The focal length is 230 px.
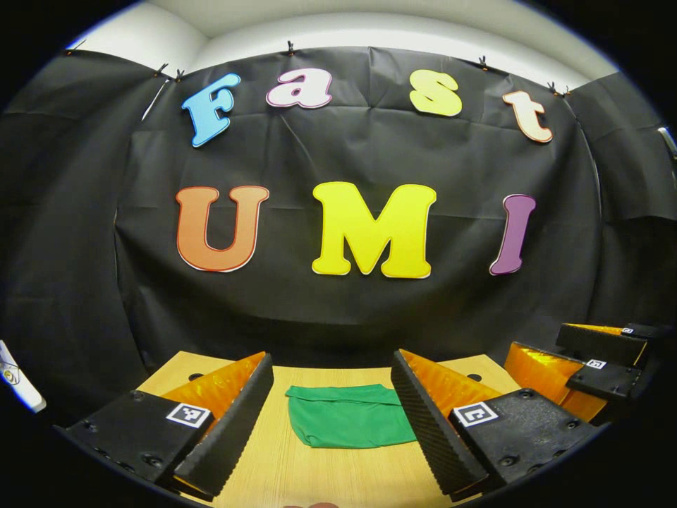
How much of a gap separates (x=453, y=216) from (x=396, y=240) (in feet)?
0.617

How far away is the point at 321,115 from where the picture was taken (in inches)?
21.27

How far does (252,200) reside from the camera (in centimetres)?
58.4

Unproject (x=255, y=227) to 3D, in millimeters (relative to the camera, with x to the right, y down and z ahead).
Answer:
(-229, -83, 586)

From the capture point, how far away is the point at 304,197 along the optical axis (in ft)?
1.914

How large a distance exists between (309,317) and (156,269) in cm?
53.4

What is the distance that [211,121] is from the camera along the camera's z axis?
55.6cm

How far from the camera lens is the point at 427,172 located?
0.549 m

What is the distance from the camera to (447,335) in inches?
24.06

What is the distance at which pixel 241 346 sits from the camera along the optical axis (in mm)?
602

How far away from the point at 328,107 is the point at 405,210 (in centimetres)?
41.9

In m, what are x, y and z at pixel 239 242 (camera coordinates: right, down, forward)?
(-0.277, -0.037, 0.583)

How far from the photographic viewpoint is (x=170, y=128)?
1.799 ft

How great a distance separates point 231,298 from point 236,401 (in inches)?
22.71

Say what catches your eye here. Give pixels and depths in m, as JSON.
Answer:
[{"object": "shirt", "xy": [348, 425], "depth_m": 0.317}]
